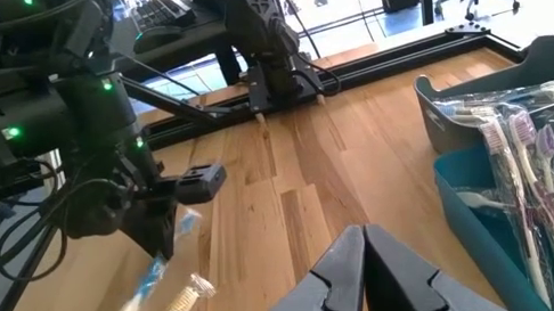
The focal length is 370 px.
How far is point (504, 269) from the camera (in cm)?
26.1
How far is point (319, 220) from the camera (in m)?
0.41
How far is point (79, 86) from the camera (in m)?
0.30
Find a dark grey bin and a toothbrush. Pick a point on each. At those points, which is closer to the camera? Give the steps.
Dark grey bin: pixel (548, 64), depth ~ 45.9 cm
Toothbrush: pixel (490, 128), depth ~ 32.8 cm
Comparison: 32.8 < 45.9
Closer: toothbrush
